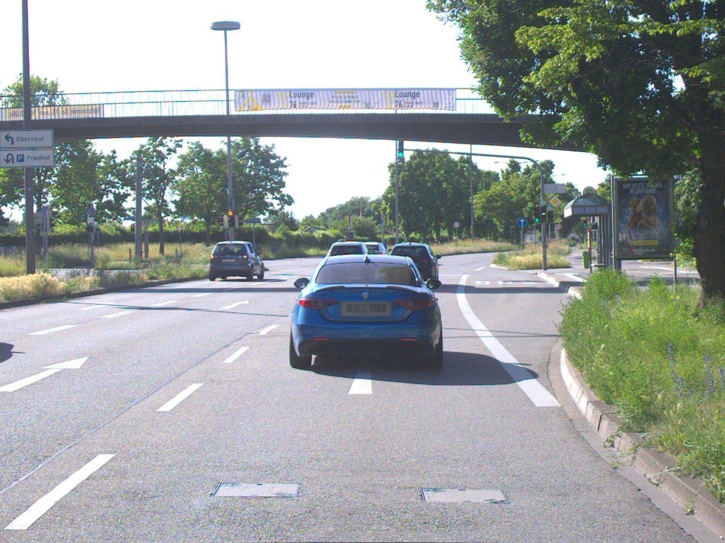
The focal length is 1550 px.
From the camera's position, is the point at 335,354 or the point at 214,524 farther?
the point at 335,354

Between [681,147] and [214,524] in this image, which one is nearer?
[214,524]

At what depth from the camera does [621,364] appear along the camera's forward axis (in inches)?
624

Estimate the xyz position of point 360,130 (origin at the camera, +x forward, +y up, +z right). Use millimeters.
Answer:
(57021, 5156, -51)

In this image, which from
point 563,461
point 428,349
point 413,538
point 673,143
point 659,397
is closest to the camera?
point 413,538

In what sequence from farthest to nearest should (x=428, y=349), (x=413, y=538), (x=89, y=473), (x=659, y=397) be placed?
(x=428, y=349) > (x=659, y=397) > (x=89, y=473) > (x=413, y=538)

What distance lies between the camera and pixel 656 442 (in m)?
11.5

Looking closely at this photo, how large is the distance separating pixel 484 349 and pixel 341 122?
3303 centimetres

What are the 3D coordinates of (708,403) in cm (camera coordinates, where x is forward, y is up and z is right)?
(1355, -115, 302)

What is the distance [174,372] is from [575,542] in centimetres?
1136

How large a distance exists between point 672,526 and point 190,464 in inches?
148

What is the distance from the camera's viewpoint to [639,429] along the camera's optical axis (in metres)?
11.8

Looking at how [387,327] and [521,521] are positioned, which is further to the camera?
[387,327]

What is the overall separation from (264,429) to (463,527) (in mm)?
4923

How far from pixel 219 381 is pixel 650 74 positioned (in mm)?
8401

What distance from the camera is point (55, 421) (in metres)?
13.9

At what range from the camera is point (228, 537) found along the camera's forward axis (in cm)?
838

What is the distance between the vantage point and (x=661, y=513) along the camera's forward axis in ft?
30.5

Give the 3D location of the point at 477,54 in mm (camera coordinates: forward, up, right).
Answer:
(26565, 3697, 1964)

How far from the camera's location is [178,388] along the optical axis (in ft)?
55.3

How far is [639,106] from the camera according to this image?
22920 millimetres

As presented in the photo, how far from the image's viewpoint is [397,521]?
8924 mm

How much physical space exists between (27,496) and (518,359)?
12.4 metres
